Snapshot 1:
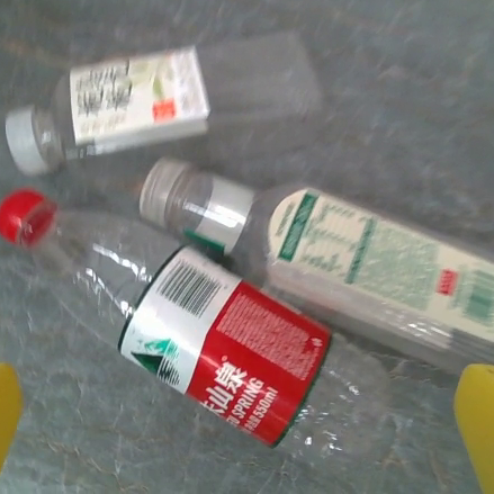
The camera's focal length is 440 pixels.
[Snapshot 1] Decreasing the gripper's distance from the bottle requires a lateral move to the right.
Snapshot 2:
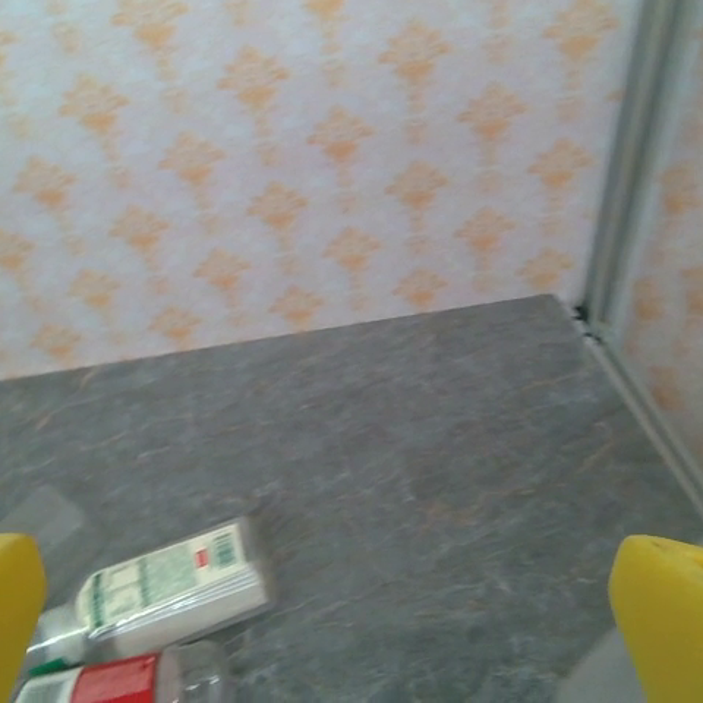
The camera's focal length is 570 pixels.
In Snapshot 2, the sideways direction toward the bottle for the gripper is left.
